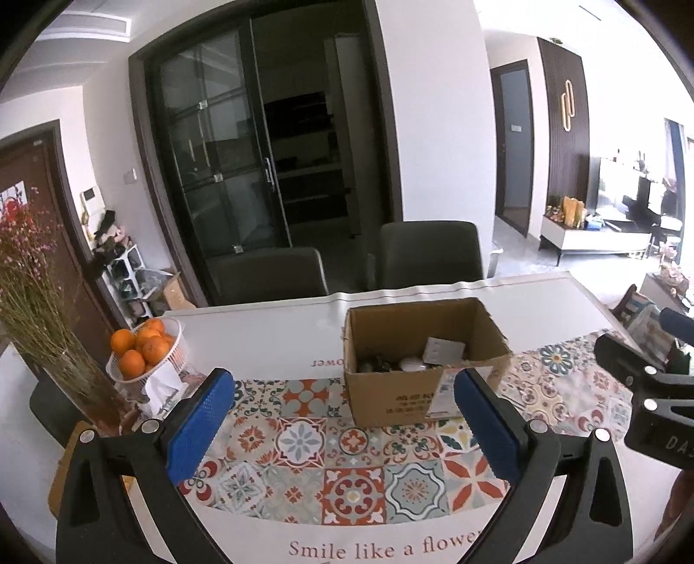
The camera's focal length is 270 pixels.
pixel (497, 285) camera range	28 inches
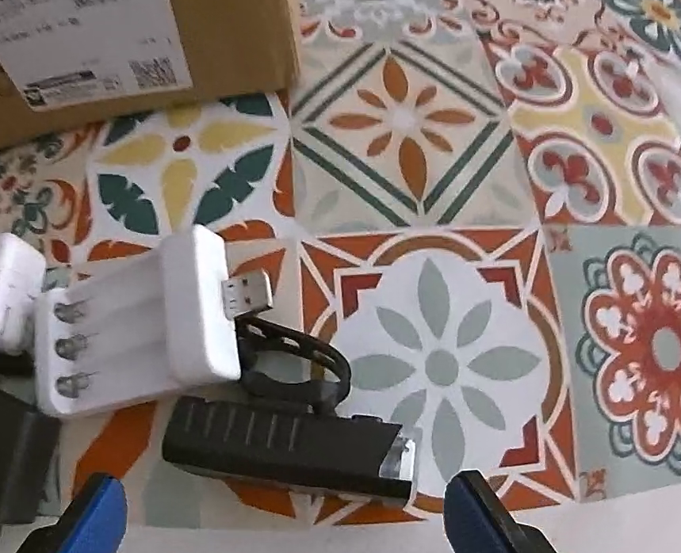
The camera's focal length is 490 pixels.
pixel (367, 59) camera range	8 inches
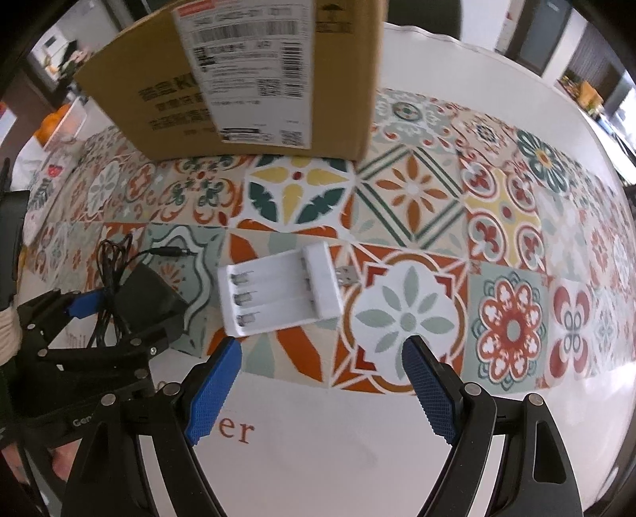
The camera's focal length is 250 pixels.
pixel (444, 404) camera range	3 inches
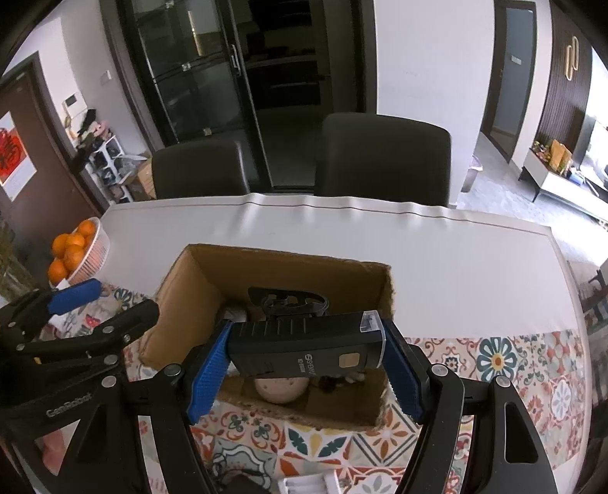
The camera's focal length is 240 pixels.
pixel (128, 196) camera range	62 inches
